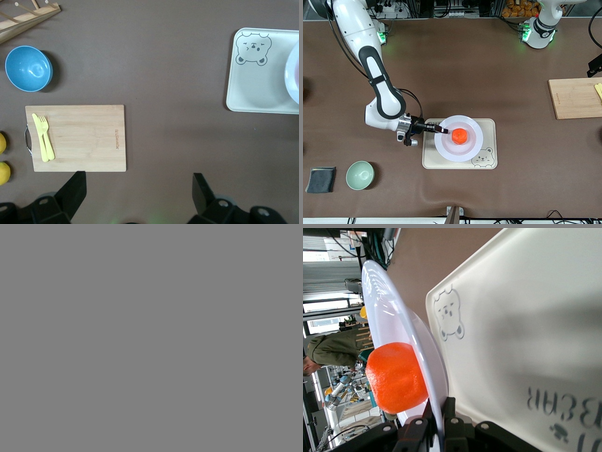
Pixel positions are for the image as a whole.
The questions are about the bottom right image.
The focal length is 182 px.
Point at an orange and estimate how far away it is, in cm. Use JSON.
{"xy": [395, 377], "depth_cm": 15.4}
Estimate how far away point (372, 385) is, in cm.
15.7
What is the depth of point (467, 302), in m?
0.29
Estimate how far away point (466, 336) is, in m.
0.31
